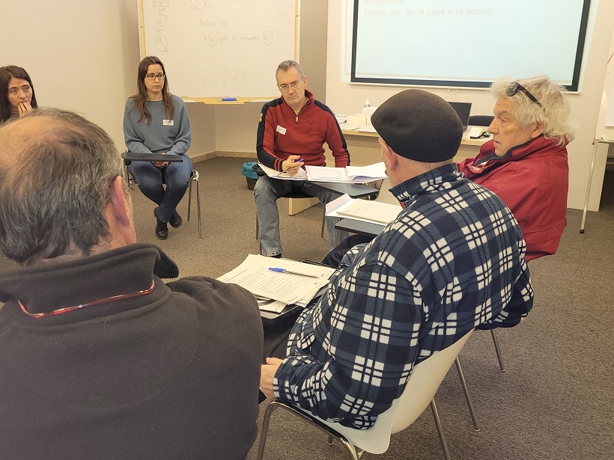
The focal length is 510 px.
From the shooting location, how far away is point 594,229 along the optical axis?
4004 millimetres

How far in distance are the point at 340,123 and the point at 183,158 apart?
51.7 inches

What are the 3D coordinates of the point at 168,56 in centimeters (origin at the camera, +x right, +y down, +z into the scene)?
(-135, -170, 495)

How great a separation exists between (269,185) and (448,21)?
262 cm

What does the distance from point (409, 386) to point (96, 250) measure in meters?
0.67

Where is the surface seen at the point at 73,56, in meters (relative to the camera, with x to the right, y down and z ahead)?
(-2.07, -1.54, 4.48)

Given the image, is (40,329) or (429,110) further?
(429,110)

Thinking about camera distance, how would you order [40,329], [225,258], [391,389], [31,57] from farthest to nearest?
[31,57] → [225,258] → [391,389] → [40,329]

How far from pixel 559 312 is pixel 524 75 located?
258 centimetres

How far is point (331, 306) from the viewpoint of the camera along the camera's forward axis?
1.15m

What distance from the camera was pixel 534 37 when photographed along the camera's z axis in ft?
14.3

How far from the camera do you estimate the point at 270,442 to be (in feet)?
6.03

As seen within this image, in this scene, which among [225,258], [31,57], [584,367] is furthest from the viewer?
[31,57]

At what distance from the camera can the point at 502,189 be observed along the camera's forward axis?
1.90 metres

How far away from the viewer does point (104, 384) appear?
2.18ft

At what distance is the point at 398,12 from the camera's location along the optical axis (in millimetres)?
4776

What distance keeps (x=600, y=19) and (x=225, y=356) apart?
455cm

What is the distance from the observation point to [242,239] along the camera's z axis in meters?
3.68

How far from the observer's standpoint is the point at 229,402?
76 centimetres

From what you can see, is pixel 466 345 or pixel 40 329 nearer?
pixel 40 329

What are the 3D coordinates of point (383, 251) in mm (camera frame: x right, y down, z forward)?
(151, 43, 1018)

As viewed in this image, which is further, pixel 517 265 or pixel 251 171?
pixel 251 171

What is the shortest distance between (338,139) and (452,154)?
225 cm
